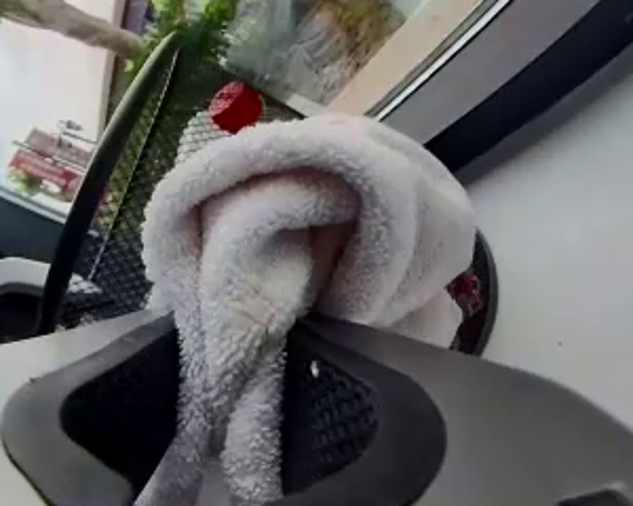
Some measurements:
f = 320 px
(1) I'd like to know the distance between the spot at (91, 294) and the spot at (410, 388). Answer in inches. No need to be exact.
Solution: 8 in.
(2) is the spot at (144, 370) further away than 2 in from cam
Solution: Yes.
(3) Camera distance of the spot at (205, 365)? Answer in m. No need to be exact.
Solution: 0.09 m.
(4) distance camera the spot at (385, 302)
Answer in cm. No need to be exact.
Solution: 10 cm.
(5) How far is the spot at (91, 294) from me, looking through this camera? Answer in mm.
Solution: 181 mm.
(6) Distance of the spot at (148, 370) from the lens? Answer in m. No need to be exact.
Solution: 0.08 m.
